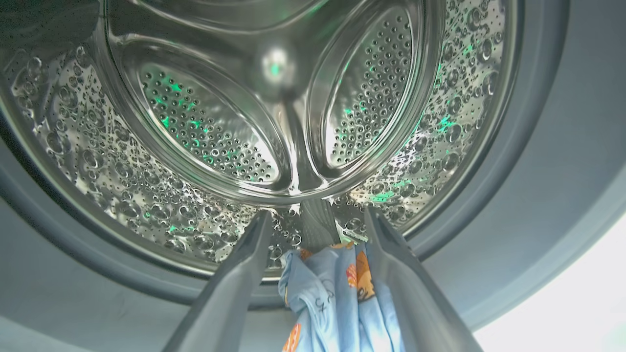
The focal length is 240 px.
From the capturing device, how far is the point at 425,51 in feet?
1.115

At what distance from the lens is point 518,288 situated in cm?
12.9

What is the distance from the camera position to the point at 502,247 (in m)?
0.142

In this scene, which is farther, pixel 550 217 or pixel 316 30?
pixel 316 30

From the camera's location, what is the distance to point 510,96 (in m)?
0.150

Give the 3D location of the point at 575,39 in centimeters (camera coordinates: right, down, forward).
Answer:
(12.6, -6.9, 10.5)

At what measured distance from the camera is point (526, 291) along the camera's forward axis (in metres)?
0.130

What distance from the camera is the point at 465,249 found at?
164 mm

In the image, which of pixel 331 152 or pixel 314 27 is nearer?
pixel 314 27

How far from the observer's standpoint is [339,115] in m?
0.404

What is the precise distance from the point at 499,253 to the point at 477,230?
0.022m

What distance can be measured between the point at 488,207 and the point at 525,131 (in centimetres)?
5.2

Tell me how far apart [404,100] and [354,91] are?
0.081 m

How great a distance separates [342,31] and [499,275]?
34.6 cm

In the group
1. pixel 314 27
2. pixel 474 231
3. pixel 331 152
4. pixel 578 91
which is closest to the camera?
pixel 578 91

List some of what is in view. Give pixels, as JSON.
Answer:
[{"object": "steel drum", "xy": [220, 122]}, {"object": "clothes", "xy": [337, 293]}]

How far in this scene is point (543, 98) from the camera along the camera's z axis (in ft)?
0.424

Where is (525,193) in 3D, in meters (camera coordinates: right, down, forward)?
(0.127, 0.005, 0.139)
